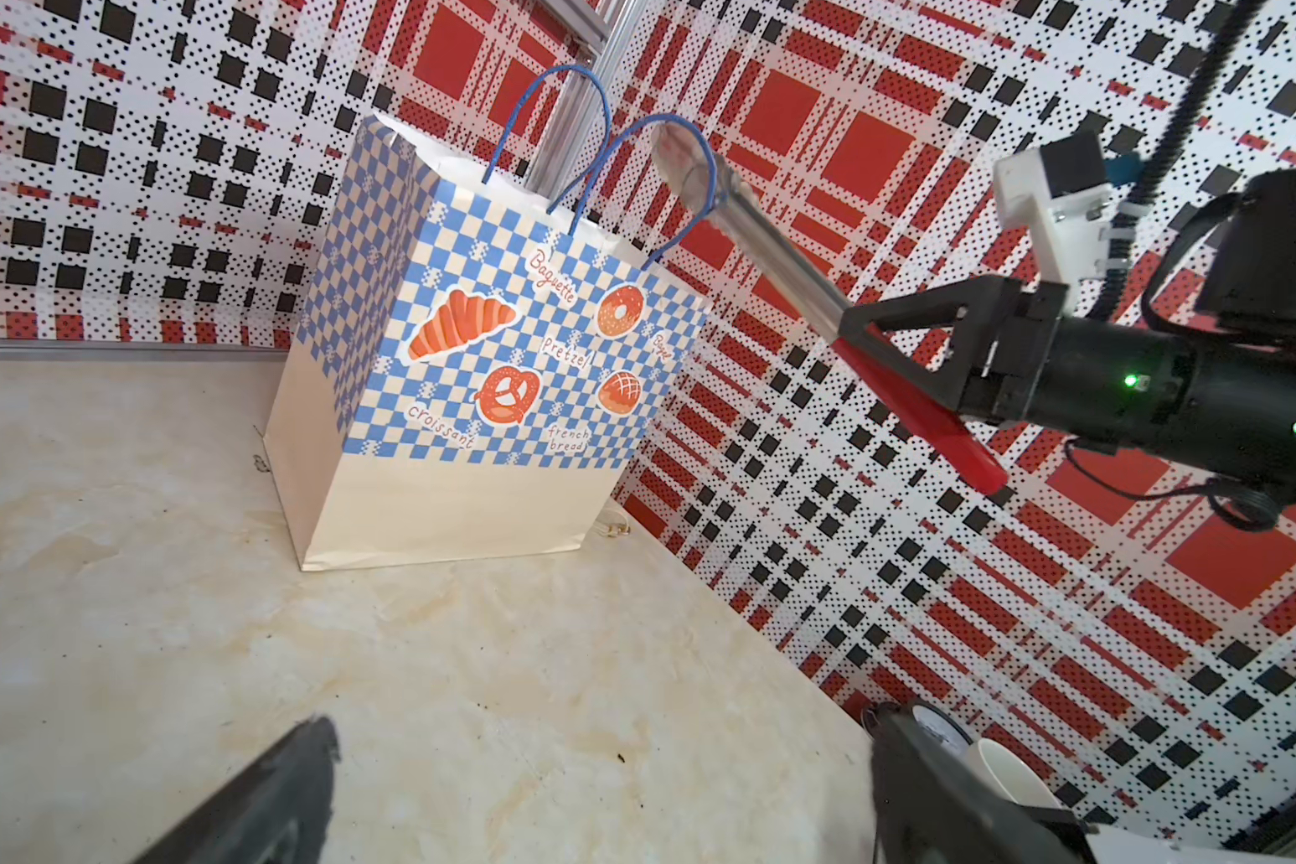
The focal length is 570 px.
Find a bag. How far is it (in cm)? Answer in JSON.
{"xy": [493, 337], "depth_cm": 39.1}
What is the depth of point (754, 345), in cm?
69.8
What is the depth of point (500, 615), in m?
0.471
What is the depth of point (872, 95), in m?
0.616
